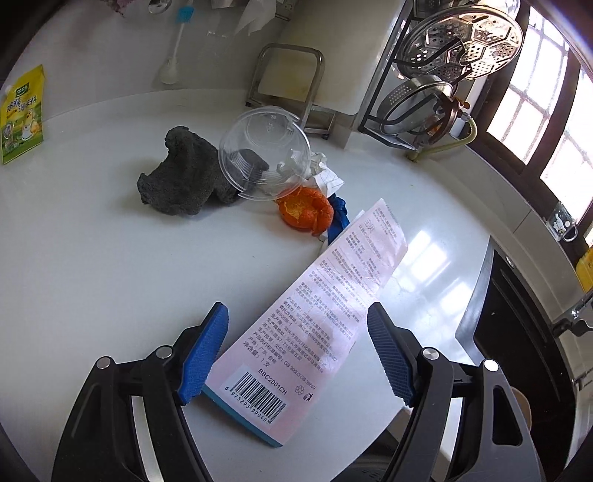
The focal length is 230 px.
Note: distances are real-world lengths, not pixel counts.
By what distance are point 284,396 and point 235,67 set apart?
1.868 feet

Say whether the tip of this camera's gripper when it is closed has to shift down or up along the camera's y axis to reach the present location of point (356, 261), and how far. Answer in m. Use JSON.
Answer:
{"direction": "up", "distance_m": 0.030}

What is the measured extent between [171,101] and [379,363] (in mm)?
542

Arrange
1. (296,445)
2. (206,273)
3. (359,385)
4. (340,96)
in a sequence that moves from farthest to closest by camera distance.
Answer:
(340,96) > (206,273) > (359,385) > (296,445)

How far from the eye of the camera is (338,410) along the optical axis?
0.103 m

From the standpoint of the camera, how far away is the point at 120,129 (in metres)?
0.246

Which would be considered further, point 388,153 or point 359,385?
point 388,153

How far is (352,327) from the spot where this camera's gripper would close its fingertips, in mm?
33

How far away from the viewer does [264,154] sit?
0.156 meters

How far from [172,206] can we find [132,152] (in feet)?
0.503

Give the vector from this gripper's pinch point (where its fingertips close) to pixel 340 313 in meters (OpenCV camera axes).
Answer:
(0.024, -0.001, 0.001)

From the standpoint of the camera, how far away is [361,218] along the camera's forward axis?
16.7 centimetres

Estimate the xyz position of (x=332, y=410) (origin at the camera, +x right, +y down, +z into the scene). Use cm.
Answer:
(1.9, 8.6, 10.3)

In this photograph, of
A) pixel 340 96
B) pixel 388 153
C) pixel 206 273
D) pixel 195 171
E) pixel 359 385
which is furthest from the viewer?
pixel 388 153

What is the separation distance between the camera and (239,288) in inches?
5.49

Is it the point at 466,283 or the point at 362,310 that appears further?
the point at 466,283

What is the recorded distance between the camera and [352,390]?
0.373ft

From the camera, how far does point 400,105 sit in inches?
12.12

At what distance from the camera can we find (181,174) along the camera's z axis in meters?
0.163

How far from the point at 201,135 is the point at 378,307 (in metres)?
0.316

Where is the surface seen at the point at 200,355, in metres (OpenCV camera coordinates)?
(-0.038, 0.040, 0.078)

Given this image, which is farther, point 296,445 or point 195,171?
point 195,171

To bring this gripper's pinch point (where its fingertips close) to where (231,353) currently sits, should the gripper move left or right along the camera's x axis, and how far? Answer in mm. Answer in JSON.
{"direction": "left", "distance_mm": 31}

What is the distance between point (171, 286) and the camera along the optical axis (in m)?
0.124

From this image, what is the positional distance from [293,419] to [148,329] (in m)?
0.089

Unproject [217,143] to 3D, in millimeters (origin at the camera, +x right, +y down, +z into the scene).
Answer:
(-109, -149, 271)
